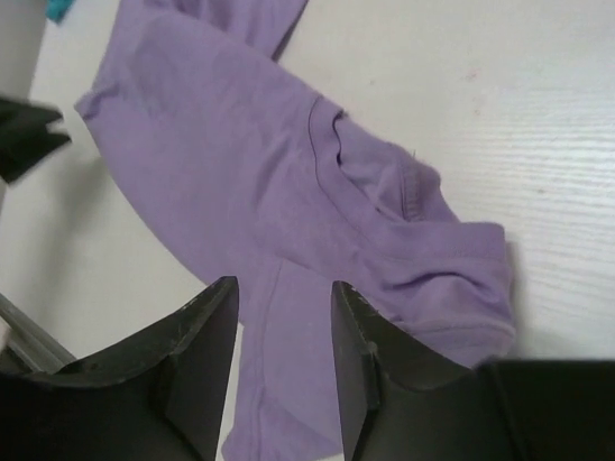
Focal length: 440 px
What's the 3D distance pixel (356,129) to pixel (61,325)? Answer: 42.5 cm.
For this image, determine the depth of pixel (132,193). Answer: 43.0 cm.
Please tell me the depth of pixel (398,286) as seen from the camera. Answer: 24.4 cm.
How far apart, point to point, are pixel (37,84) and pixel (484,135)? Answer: 68.9 cm.
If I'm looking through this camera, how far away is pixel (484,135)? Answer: 23.8 cm.
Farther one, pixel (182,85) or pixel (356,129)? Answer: Pixel (182,85).
